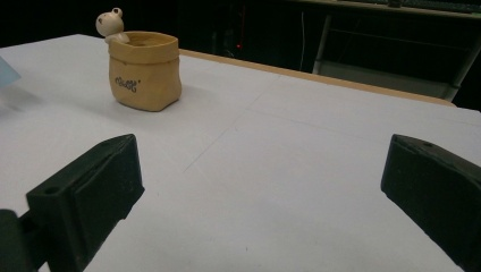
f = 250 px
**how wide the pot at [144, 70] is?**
Something like 7.9 cm.

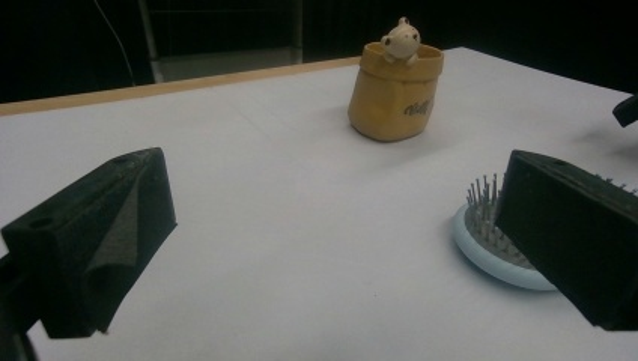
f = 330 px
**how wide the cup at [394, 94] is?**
Something like 7.3 cm.

